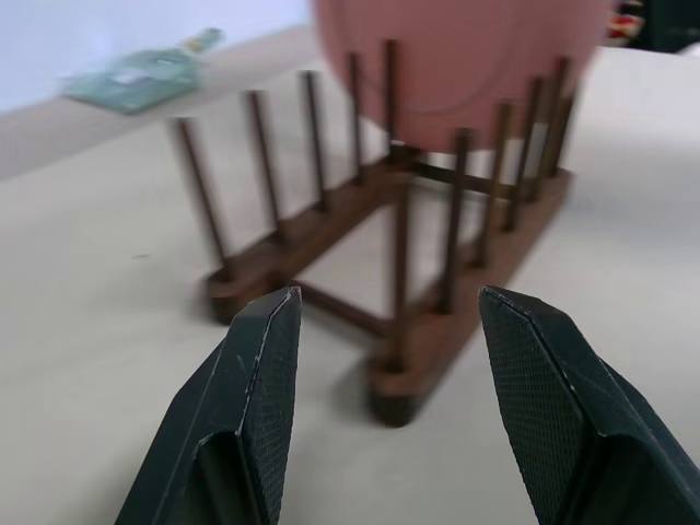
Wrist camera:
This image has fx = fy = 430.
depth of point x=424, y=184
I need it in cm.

30.1 cm.

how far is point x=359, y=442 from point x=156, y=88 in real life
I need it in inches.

18.5 in.

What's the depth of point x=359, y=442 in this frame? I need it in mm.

153 mm.

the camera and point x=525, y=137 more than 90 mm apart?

Yes.

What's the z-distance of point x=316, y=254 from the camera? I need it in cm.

23.5 cm.

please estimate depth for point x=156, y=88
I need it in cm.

47.8 cm.

